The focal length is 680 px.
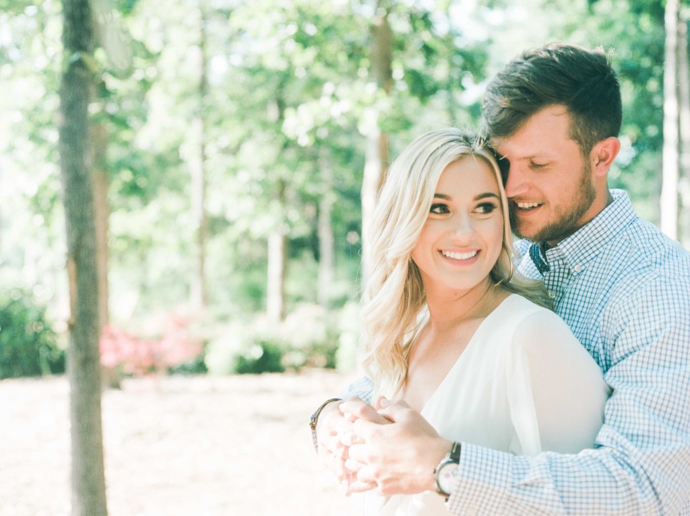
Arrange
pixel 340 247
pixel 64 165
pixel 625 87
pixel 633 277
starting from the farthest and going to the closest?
1. pixel 340 247
2. pixel 625 87
3. pixel 64 165
4. pixel 633 277

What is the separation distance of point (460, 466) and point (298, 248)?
27.8 meters

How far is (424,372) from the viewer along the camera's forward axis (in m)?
2.40

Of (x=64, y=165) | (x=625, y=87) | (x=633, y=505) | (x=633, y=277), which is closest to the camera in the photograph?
(x=633, y=505)

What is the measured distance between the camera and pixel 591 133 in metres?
2.41

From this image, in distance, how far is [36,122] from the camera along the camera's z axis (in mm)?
9758

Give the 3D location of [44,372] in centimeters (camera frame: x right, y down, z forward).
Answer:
(-687, 262, 1562)

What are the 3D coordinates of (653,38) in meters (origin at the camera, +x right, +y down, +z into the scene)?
(6.83, -4.86, 15.09)

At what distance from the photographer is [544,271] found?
98.2 inches

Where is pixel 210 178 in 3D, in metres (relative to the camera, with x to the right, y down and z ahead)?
(-3.51, -2.07, 17.83)

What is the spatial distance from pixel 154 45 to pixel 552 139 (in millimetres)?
9875

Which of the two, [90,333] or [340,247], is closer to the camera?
[90,333]

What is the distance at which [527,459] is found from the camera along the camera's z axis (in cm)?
171

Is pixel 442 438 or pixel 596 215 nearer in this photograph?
pixel 442 438

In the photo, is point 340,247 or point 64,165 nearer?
point 64,165

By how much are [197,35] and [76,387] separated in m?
14.3

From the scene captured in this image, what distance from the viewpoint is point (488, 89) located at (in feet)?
8.30

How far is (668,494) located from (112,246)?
1922cm

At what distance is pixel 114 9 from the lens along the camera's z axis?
3576 millimetres

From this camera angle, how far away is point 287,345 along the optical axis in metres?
16.0

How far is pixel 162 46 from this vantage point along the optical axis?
14.4m

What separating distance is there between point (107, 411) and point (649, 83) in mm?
14552

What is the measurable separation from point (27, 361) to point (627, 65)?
1468cm
